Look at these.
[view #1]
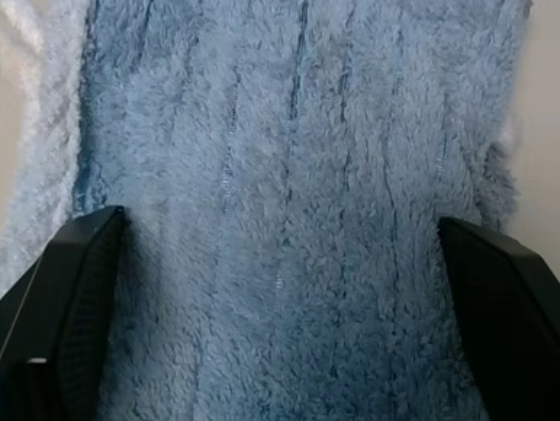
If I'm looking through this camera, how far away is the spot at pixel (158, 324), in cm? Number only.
11.9
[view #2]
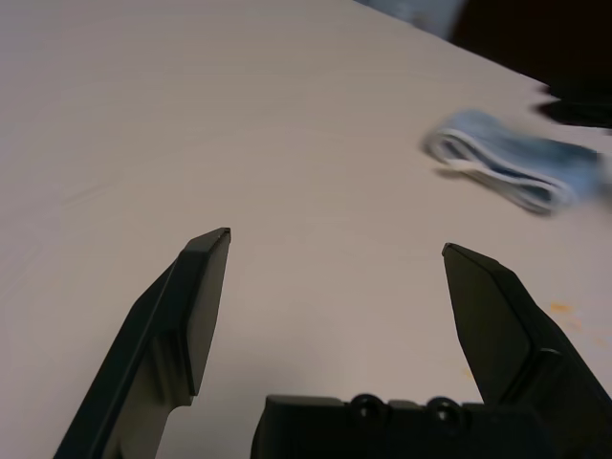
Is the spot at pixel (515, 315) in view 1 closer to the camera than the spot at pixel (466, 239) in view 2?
Yes
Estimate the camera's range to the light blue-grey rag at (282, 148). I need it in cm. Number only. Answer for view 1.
12.8
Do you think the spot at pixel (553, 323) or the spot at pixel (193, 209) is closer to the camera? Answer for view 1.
spot at pixel (553, 323)
